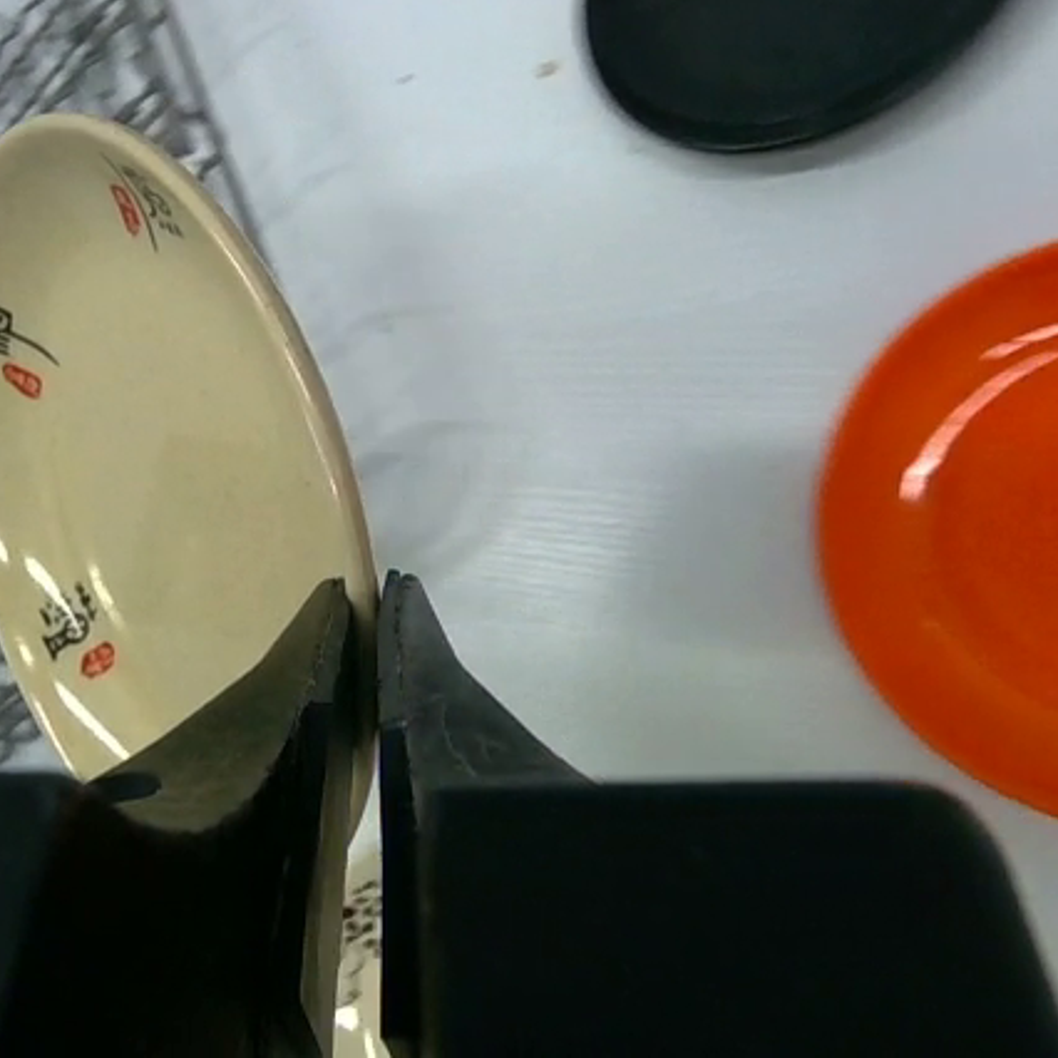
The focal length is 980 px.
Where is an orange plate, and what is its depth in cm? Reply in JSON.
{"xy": [1021, 525], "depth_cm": 26.3}
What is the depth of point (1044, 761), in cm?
24.6
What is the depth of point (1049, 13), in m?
0.28
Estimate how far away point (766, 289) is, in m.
0.32
